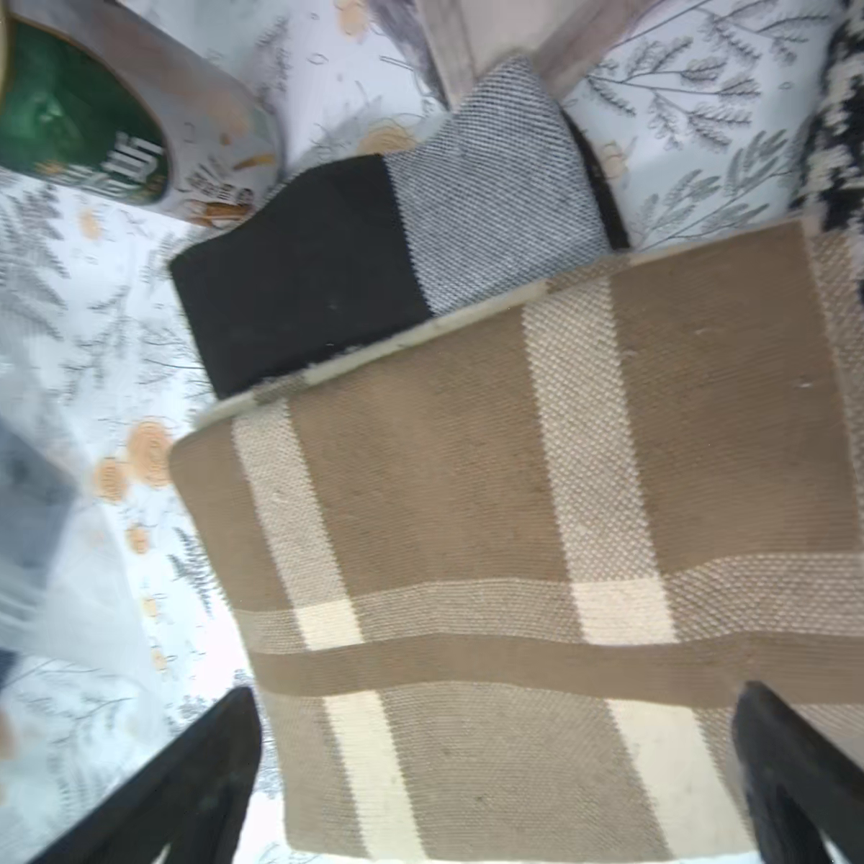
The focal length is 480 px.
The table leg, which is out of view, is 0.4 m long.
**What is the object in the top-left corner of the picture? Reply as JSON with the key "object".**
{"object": "drink can"}

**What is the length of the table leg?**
0.4 m

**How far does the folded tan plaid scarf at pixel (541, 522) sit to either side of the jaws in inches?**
Should be 0.7 in to the right.

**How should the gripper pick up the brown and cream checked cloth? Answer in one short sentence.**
Pinch a raised fold or edge gently and lift slowly so the fabric doesn't slip.

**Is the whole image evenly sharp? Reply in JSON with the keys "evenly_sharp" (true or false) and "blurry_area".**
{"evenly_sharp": false, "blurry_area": "left edge"}

